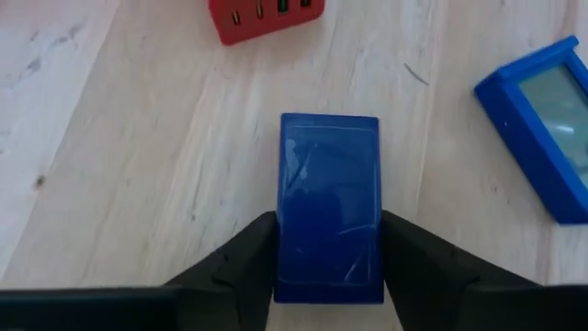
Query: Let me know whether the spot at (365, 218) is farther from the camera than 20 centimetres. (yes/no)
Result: no
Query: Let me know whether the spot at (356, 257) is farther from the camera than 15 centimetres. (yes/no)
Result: no
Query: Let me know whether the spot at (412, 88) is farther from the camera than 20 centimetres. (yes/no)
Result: no
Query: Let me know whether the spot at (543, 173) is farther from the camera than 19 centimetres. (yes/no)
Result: no
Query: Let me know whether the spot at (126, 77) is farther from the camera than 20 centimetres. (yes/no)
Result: no
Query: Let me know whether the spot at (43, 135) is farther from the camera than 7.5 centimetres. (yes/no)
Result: yes
